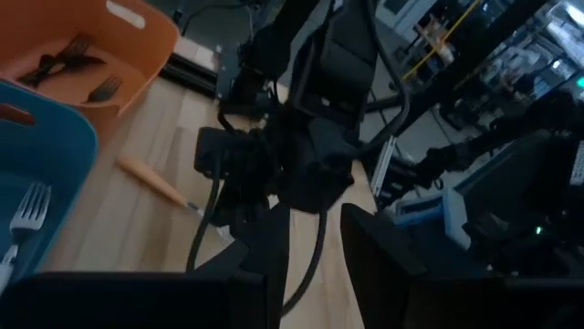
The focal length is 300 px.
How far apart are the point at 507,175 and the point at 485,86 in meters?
3.485

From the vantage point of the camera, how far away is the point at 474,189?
4.064ft

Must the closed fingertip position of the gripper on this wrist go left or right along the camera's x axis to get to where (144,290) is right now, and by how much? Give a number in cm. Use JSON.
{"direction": "left", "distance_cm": 2.7}

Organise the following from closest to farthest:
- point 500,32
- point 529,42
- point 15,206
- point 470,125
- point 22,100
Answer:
point 22,100 → point 15,206 → point 500,32 → point 529,42 → point 470,125

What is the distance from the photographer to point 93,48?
505mm

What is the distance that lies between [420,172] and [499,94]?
13.058 ft

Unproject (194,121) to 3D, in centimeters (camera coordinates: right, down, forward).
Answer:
(-18.3, -8.5, 54.4)

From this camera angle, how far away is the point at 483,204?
4.109 ft

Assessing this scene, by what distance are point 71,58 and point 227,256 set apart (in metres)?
0.559

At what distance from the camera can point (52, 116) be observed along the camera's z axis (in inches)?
11.16

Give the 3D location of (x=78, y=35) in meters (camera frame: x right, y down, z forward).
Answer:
(-0.361, -0.221, 0.489)

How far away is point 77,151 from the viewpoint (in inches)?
11.53

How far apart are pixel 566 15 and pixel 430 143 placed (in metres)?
2.095

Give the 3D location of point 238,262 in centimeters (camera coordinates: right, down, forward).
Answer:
(-1.2, 2.0, 6.2)

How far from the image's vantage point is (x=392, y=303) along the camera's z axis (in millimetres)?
66

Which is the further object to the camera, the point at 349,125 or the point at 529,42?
the point at 529,42

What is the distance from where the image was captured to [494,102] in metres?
3.992

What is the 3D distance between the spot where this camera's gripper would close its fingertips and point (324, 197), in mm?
170

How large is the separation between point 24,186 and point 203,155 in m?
0.202

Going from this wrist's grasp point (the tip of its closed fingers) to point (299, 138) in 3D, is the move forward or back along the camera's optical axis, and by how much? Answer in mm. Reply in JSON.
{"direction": "forward", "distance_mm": 171}

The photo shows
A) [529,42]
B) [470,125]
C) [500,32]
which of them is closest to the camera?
[500,32]

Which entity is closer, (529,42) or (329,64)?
(329,64)

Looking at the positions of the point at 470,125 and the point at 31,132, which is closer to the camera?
the point at 31,132

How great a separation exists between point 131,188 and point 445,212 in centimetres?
98.7

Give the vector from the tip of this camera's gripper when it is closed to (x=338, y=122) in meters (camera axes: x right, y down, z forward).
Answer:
(0.034, -0.064, 0.186)

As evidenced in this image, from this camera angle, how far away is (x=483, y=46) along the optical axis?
582mm

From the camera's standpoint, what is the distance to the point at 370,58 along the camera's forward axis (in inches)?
11.75
